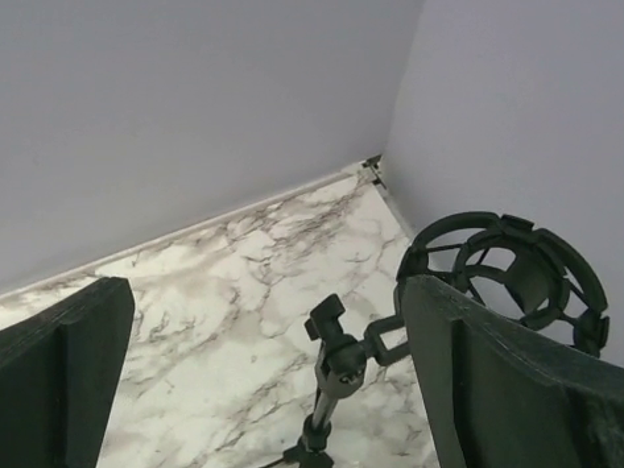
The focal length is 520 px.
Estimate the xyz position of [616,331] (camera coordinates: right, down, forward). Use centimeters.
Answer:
(25.0, 8.0, 43.5)

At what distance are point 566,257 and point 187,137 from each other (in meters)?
0.362

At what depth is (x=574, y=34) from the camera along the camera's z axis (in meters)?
0.368

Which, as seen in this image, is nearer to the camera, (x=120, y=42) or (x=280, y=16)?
(x=120, y=42)

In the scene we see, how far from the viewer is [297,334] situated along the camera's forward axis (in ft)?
1.799

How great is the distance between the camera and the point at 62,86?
39.1 centimetres

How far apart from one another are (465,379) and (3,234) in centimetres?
51.1

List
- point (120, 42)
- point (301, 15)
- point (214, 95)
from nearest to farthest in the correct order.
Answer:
point (120, 42) < point (301, 15) < point (214, 95)

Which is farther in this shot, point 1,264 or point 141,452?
point 1,264

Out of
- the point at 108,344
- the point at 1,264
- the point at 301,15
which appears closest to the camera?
the point at 108,344

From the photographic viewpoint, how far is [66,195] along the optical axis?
48.8 cm

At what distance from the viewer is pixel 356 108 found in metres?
0.589

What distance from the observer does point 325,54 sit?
1.625 ft

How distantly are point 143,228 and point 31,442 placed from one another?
514mm

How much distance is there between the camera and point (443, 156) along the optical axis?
1.858 ft

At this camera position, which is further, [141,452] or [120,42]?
[141,452]

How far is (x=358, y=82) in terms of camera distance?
552 mm

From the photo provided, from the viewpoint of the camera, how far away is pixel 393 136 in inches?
25.57

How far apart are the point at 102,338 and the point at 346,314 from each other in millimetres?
453

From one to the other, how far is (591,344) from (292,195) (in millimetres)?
435

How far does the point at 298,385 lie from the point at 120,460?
0.591 feet

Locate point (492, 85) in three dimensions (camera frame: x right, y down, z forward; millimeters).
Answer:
(159, -131, 459)

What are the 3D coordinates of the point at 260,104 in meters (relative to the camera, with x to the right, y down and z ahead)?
(-0.052, -0.129, 0.511)
